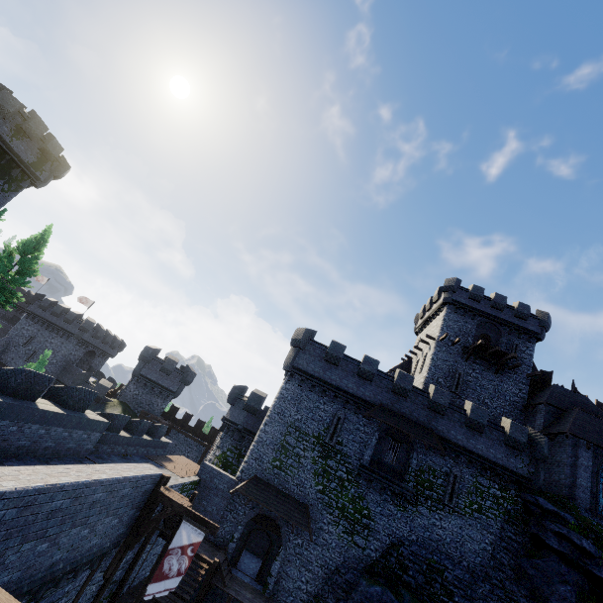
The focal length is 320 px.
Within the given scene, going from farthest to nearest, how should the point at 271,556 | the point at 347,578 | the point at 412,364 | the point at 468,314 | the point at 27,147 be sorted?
the point at 412,364 → the point at 468,314 → the point at 27,147 → the point at 271,556 → the point at 347,578

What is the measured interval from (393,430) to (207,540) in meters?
14.8

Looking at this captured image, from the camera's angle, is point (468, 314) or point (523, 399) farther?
point (468, 314)

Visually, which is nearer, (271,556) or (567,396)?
(271,556)

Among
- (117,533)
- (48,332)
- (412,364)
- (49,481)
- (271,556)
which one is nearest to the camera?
(49,481)

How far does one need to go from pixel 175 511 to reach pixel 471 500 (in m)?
20.6

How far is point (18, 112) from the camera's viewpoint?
27.0m

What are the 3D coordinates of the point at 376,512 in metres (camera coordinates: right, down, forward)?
(5.35, 14.98, 22.39)

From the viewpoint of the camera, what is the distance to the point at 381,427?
24.9 meters

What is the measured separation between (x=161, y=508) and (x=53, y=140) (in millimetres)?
33271

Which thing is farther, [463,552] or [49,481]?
[463,552]

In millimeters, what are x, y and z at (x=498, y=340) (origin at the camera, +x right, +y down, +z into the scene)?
(21444, 4268, 34438)

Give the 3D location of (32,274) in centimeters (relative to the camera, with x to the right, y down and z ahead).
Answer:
(-2360, -229, 2779)

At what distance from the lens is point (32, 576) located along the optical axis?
8.48 meters

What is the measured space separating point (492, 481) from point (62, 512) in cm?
2648

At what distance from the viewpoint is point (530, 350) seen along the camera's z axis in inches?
1331

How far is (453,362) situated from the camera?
3305 cm

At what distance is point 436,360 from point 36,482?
108ft

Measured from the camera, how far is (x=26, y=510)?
7.29 m

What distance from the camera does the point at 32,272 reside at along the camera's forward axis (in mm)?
27429

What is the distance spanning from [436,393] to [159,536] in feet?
69.8

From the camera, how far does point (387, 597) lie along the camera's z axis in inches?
728

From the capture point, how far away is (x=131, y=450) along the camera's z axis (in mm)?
18976
